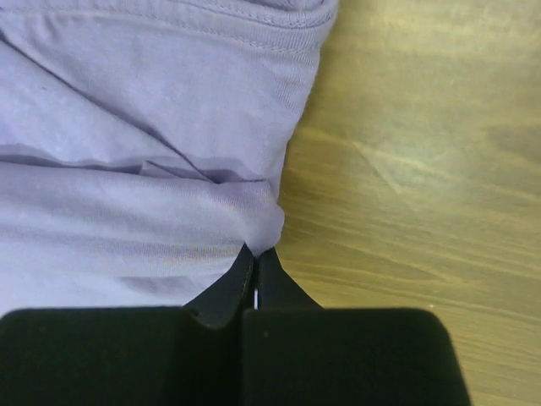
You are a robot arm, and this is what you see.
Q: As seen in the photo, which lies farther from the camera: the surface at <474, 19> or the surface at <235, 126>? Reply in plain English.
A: The surface at <235, 126>.
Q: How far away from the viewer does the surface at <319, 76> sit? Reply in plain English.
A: The camera is 117 mm from the surface at <319, 76>.
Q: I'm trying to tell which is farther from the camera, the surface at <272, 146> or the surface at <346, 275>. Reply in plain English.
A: The surface at <346, 275> is deeper.
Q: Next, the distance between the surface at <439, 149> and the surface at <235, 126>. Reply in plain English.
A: It's about 77 mm.
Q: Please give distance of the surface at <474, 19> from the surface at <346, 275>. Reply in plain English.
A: About 117 mm apart.
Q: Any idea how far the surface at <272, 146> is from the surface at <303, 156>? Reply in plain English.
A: The distance is about 14 mm.
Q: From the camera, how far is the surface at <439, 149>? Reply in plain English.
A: Maybe 125 mm.
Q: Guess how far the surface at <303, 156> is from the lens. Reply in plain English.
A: Approximately 135 mm.
